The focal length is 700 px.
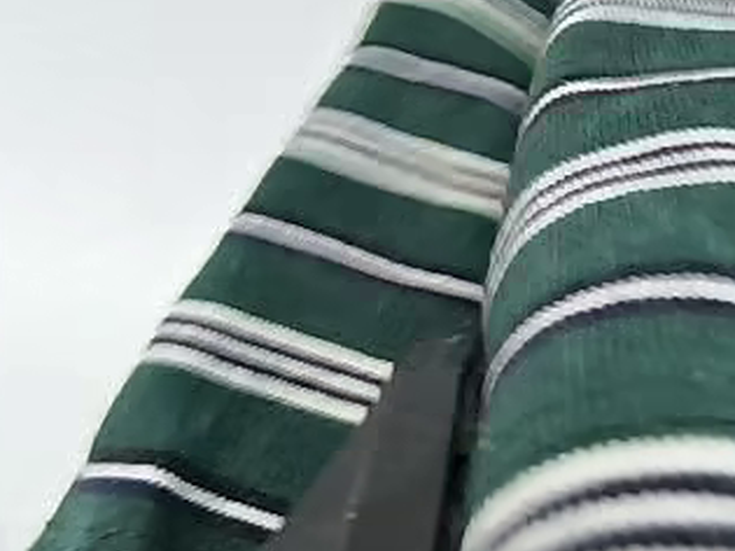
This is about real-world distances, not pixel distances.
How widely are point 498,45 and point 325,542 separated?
9.6 centimetres

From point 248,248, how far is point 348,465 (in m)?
0.049

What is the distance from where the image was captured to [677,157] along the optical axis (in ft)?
0.257

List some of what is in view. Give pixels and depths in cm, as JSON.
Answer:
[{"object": "striped cloth", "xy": [731, 288], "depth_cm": 6.5}]

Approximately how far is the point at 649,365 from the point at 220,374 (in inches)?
2.27

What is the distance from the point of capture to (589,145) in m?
0.086

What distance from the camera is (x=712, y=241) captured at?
0.224ft

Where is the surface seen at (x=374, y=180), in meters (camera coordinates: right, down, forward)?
(0.001, -0.015, 0.113)

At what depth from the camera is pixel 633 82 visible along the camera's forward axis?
9.2cm

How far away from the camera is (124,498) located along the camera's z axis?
0.089 m

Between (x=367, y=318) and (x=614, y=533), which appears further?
(x=367, y=318)

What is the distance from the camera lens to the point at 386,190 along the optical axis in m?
0.113

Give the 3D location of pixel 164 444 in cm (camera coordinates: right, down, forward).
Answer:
(-2.5, 2.1, 9.3)

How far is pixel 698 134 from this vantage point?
0.081 metres

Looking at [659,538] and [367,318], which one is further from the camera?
[367,318]

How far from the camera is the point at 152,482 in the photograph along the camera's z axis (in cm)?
9.0

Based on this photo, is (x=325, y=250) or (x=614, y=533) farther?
(x=325, y=250)

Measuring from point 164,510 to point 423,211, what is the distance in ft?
0.181
